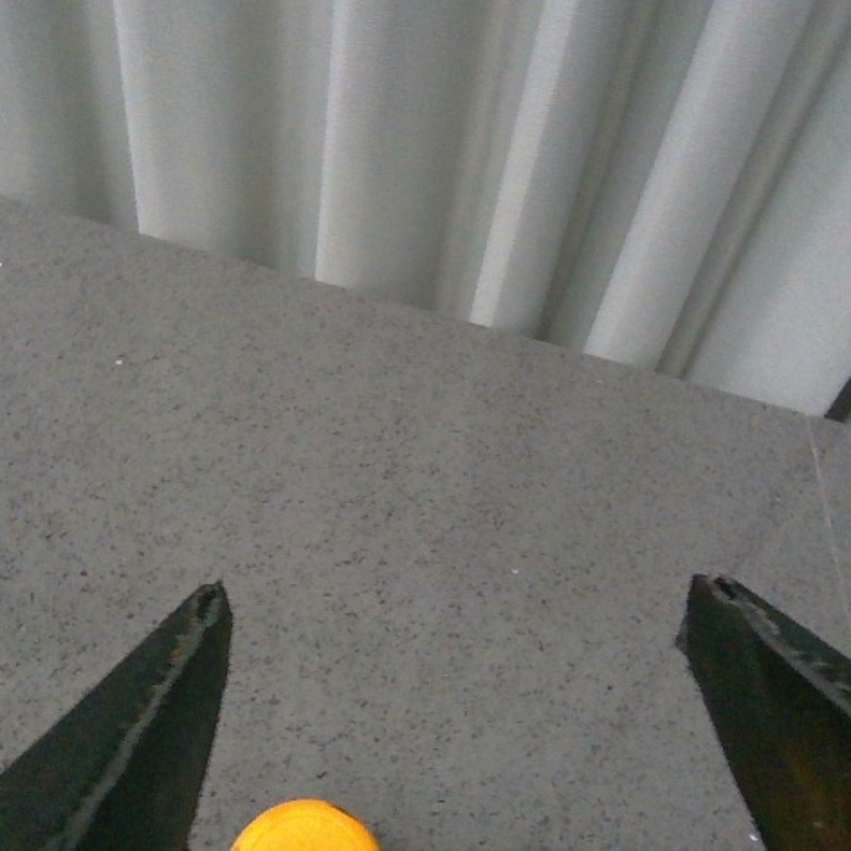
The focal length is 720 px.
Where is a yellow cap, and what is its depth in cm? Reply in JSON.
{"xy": [303, 837], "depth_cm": 17.1}
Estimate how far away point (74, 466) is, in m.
0.35
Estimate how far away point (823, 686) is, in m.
0.07
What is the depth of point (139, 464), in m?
0.36
